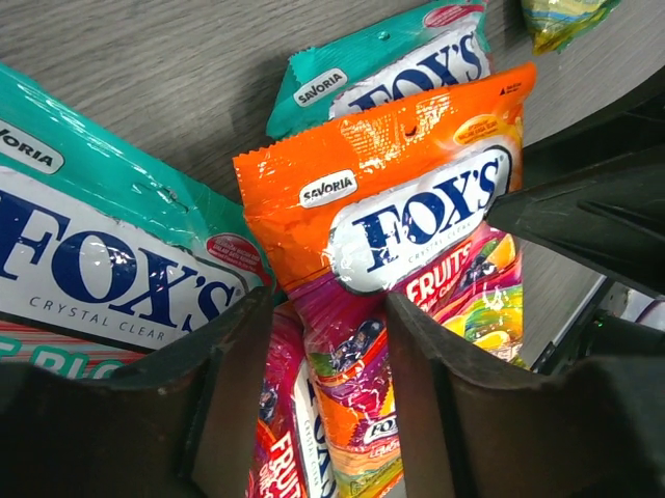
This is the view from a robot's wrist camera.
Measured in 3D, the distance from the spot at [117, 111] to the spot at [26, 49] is 0.025 m.
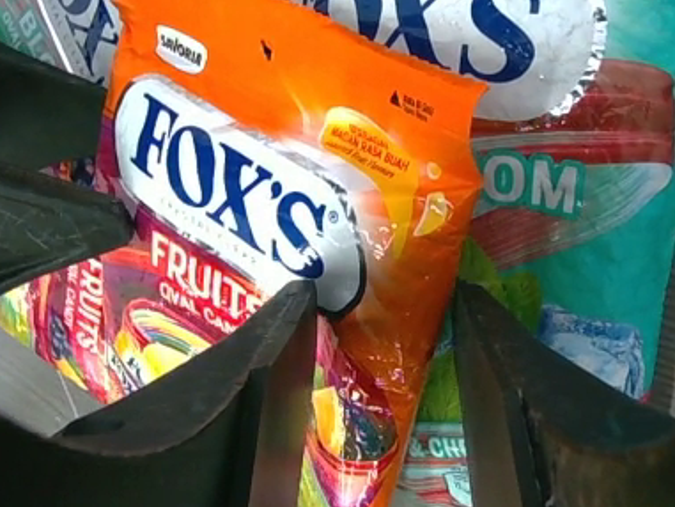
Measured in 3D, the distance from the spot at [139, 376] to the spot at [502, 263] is 0.128 m.
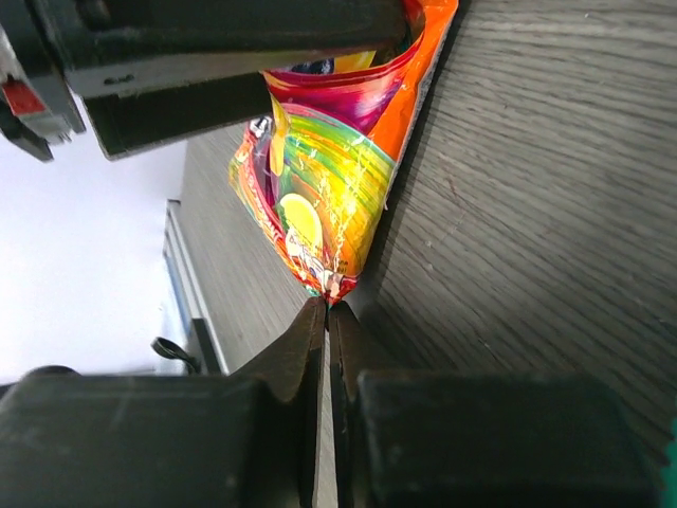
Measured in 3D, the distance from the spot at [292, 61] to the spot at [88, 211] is 0.470 m.
